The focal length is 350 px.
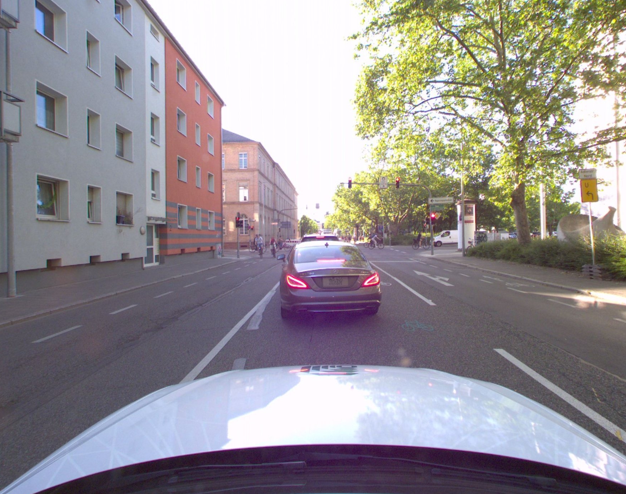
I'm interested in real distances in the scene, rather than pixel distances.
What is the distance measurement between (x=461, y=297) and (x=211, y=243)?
66.6 ft

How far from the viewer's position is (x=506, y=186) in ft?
56.4

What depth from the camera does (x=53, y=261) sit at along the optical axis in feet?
37.2

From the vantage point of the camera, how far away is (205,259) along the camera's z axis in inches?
945

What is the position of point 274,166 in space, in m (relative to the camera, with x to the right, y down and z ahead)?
(-6.35, -13.23, 56.95)

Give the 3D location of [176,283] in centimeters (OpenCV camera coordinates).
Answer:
(-490, 126, 1263)

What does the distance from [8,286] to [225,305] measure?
6.39m

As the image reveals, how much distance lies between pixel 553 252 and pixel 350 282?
1162 centimetres

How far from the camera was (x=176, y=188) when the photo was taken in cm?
1967

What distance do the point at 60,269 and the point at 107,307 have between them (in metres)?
4.44

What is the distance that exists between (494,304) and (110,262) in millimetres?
13734

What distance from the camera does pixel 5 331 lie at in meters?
6.48

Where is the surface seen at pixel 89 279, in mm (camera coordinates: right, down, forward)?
(-8089, 1136, 12884)

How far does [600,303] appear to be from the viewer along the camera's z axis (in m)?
7.55

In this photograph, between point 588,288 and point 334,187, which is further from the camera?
point 334,187

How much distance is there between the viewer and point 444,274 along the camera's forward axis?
13.6 meters

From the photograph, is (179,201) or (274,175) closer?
(179,201)

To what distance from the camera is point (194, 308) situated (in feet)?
26.5

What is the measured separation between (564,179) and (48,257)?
2206 cm

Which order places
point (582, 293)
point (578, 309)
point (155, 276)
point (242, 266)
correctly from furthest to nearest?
point (242, 266)
point (155, 276)
point (582, 293)
point (578, 309)

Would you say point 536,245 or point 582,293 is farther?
point 536,245

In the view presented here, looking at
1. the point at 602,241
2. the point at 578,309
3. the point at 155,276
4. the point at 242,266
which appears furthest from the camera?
the point at 242,266

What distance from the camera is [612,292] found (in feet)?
27.8
